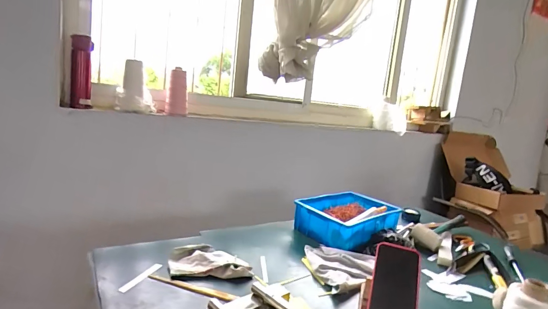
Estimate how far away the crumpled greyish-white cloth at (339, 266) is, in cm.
78.1
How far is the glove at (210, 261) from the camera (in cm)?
73.6
